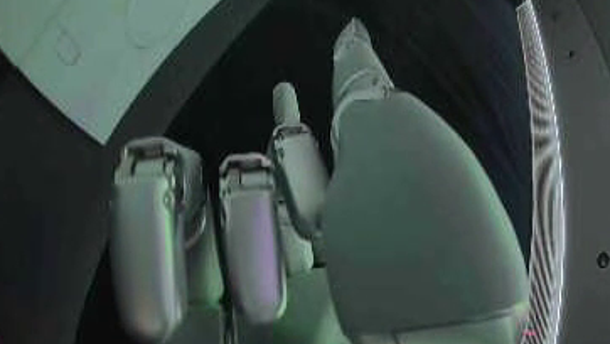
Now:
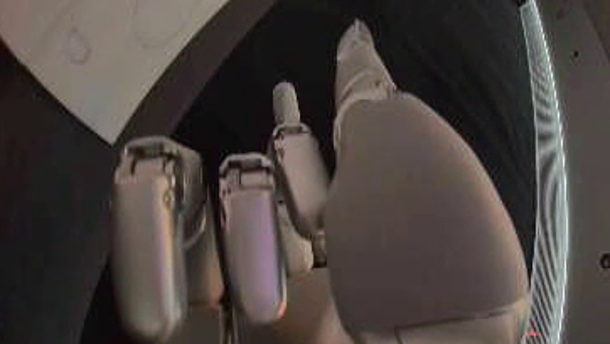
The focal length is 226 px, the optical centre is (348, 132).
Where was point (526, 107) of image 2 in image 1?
[523, 110]
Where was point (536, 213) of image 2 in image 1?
[533, 215]
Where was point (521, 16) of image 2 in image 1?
[518, 17]
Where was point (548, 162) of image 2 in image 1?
[545, 167]
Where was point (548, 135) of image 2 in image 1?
[545, 140]
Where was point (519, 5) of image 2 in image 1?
[516, 6]
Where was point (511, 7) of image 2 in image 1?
[507, 8]
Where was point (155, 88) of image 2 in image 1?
[147, 88]
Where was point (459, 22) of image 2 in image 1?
[455, 23]
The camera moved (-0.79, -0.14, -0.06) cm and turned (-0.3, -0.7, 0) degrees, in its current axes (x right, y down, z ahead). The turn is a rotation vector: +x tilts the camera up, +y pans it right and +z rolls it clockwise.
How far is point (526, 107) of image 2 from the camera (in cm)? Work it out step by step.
Same point in image 1: (523, 110)
Lens distortion: too large to triangulate
Depth by eye: about 130.3 cm
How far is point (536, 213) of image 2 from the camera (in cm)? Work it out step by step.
Same point in image 1: (533, 215)
Lens distortion: too large to triangulate
Depth by eye: about 101.7 cm
